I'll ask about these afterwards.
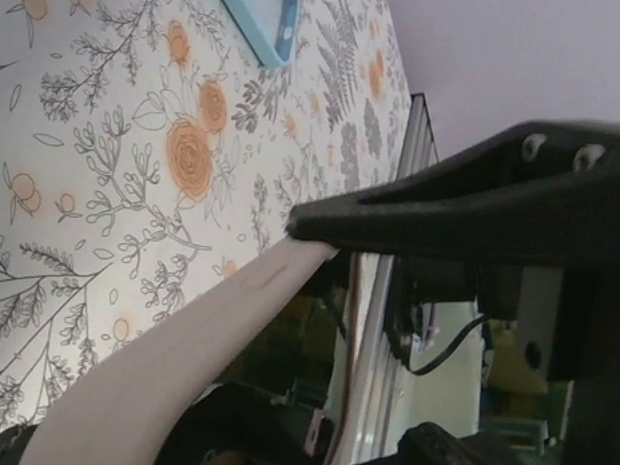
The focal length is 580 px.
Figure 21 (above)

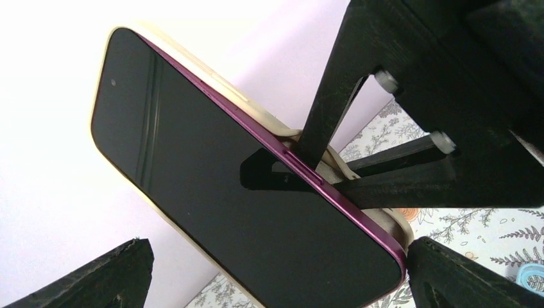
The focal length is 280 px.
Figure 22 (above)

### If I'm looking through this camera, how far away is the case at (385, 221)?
Approximately 100 mm

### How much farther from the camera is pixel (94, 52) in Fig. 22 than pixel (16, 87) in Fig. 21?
90 mm

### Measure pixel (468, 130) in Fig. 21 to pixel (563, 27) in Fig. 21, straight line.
Approximately 180 mm

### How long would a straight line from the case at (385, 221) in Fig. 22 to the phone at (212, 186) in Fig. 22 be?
Approximately 68 mm

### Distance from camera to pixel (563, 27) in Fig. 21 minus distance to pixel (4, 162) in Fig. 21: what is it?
Approximately 584 mm

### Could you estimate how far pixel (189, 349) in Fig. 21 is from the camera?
Approximately 81 mm

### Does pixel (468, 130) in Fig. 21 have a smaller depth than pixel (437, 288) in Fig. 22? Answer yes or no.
No

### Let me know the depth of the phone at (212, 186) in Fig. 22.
Approximately 114 mm

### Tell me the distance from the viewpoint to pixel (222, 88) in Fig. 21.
Approximately 316 mm

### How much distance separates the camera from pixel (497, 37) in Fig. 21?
Approximately 778 mm

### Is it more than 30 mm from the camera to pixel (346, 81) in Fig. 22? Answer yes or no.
Yes

